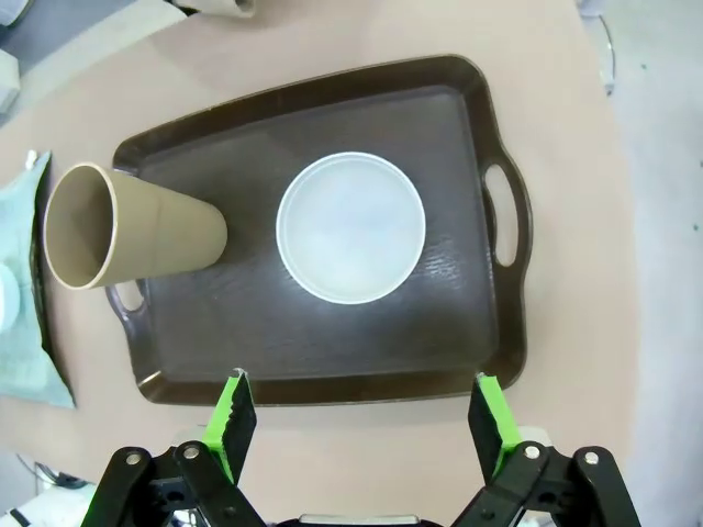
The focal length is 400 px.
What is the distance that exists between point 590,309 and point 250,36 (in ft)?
1.436

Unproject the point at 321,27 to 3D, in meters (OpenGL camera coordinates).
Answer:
(-0.022, 0.254, -0.356)

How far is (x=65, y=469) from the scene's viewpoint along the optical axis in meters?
0.562

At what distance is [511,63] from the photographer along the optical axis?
302 mm

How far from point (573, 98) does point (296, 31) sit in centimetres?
28.2

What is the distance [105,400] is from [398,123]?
0.518 m

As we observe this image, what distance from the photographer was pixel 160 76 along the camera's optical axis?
1.392 feet

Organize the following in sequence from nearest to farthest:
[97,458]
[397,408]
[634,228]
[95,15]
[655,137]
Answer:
[634,228]
[397,408]
[97,458]
[655,137]
[95,15]

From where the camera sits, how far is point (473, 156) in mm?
318

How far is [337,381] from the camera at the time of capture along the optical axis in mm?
367

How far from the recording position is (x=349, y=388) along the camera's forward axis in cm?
35.8

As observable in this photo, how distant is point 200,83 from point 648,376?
1.263m

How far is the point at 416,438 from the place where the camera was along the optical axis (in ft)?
1.154

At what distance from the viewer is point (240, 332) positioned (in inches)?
15.75

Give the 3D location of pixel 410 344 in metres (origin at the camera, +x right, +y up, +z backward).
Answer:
(0.059, -0.060, -0.346)

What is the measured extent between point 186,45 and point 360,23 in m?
0.223

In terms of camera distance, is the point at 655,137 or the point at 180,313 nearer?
the point at 180,313

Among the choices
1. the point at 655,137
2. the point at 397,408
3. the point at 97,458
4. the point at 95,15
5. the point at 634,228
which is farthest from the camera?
the point at 95,15

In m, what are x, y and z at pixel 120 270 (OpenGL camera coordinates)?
(-0.151, 0.004, -0.244)

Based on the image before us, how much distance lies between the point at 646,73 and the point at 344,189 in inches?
46.42

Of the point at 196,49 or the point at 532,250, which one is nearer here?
the point at 532,250

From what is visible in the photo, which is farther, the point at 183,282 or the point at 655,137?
the point at 655,137

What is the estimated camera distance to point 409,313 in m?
0.344
